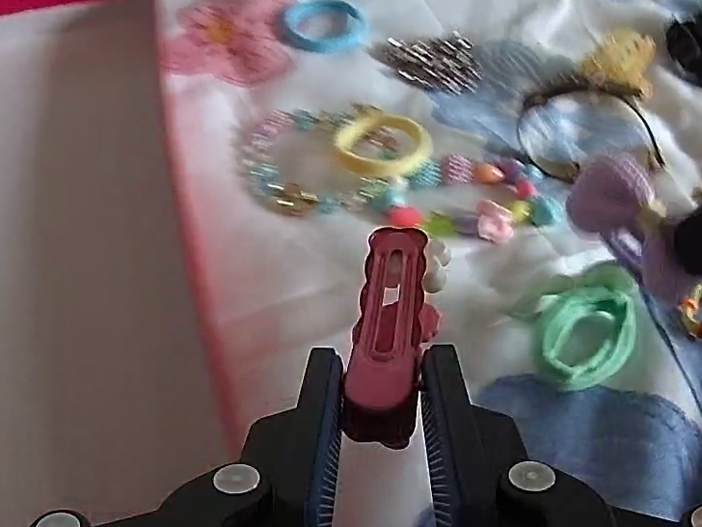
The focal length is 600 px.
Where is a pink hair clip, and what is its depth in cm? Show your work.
Location: (390, 326)
Endpoints: (354, 328), (430, 342)
Span in pixels = sqrt((430 - 354)^2 + (342 - 328)^2) = 77 px
Real span: about 1.7 cm
Depth = focal length * real span / span in pixels = 600 * 1.7 / 77 = 13.2 cm
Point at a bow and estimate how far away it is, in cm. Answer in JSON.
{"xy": [614, 196], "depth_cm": 15.5}
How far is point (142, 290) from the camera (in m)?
0.178
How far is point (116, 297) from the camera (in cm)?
17.5
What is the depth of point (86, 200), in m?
0.197
